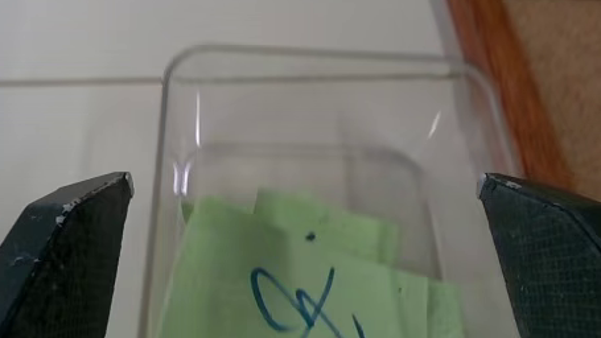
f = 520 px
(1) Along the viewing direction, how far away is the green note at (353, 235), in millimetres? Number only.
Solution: 172
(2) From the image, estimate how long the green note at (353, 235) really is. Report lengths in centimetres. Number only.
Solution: 5.0
